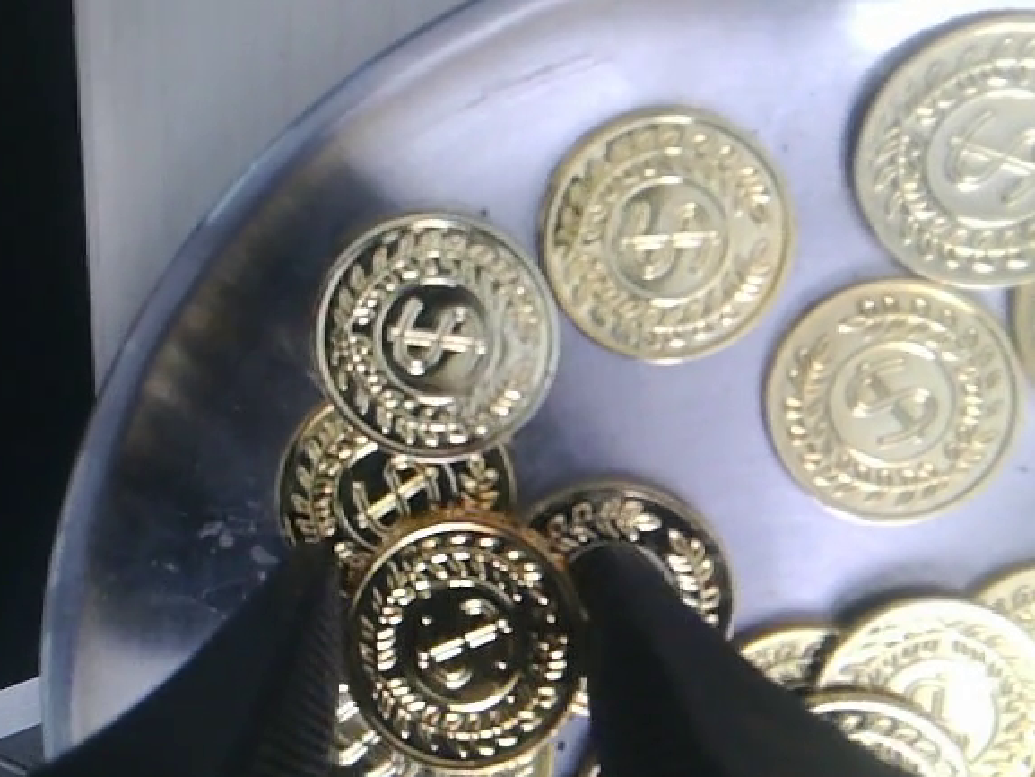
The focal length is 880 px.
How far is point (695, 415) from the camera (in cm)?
12.7
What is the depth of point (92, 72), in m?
0.128
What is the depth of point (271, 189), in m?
0.115
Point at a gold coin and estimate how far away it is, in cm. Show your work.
Pixel: (666, 223)
Edge pixels: (610, 122), (722, 346)
Apparent span = √((722 - 610)² + (346 - 122)²) = 250 px
Actual span ≈ 3.5 cm
Depth = focal length · actual span / apparent span = 880 · 3.5 / 250 = 12.3 cm
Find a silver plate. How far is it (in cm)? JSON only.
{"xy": [463, 119], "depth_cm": 11.9}
